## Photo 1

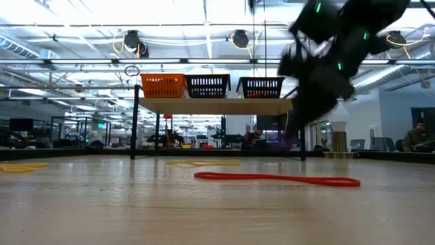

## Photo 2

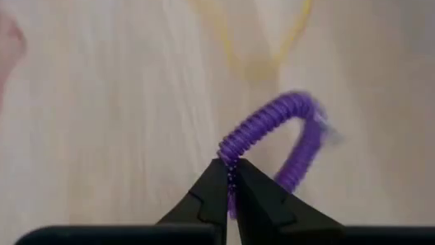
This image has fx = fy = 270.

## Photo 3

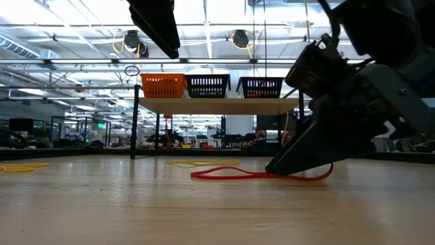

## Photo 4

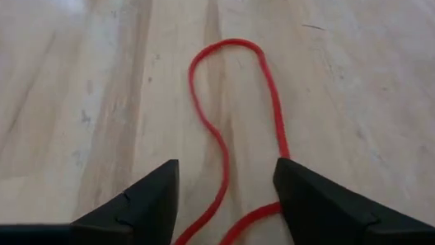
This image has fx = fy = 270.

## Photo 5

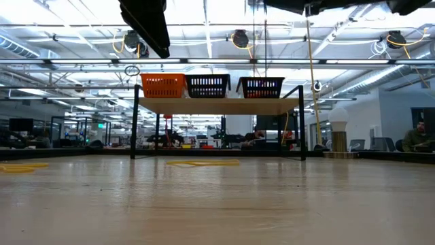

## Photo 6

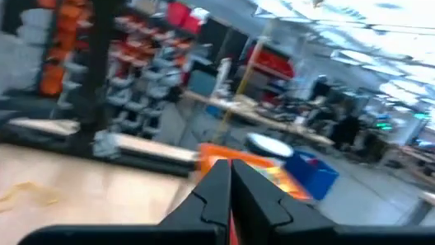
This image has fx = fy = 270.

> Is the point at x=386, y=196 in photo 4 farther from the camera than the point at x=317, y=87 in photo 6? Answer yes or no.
no
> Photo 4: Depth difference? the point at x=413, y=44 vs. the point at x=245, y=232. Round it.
around 2in
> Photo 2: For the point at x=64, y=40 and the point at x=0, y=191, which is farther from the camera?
the point at x=64, y=40
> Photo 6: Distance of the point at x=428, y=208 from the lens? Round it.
around 82in
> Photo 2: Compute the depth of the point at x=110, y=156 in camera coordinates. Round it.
around 6in
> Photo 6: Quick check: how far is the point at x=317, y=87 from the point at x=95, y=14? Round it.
around 184in
